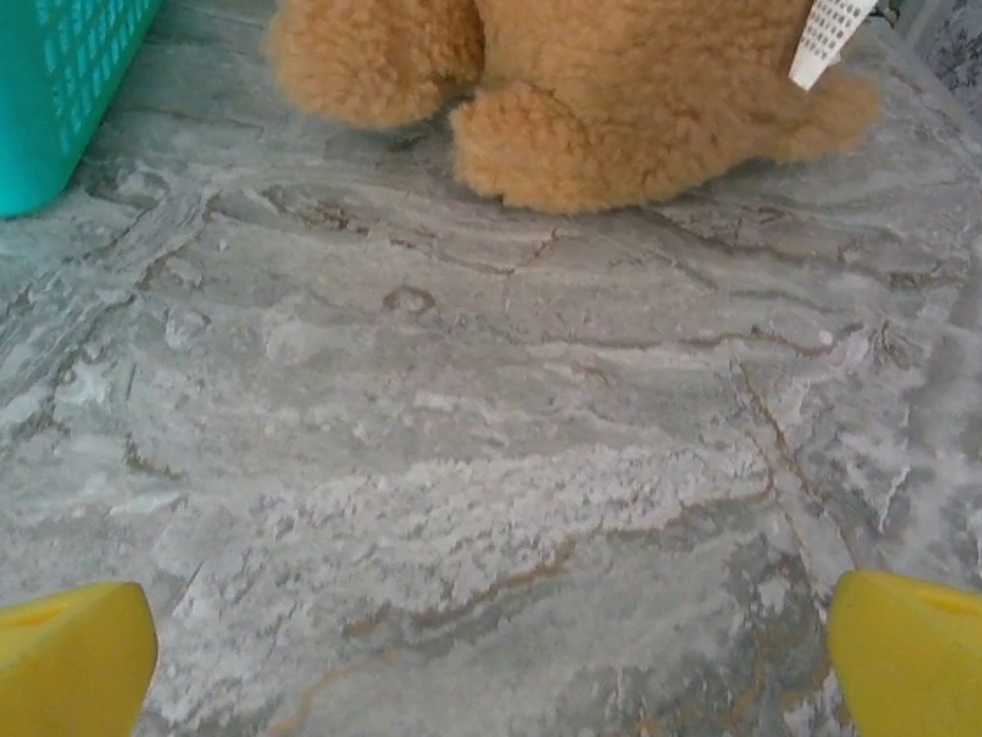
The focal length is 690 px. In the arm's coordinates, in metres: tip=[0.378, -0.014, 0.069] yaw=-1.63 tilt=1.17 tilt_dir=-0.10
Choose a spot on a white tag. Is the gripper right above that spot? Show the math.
White tag: pixel (842, 4)
Spot straight below the gripper: (472, 713)
Gap right in the picture ≈ 0.090 m
Gap up in the picture ≈ 0.142 m
Picture right, in the arm's axes = (cos(yaw), sin(yaw)) = (cos(-1.63), sin(-1.63)) = (-0.059, -0.998)
Picture up, in the arm's axes = (-sin(yaw), cos(yaw)) = (0.998, -0.059)
Move = gap right · picture right + gap up · picture up = 0.090 · (-0.059, -0.998) + 0.142 · (0.998, -0.059) = (0.136, -0.098) m
Target = tip + move = (0.378, -0.014) + (0.136, -0.098) = (0.514, -0.112) m
Length of the move = √(0.136² + (-0.098)²) = 0.168 m
Lined up (within 0.02 m)? 0.168 ≥ 0.02, so no
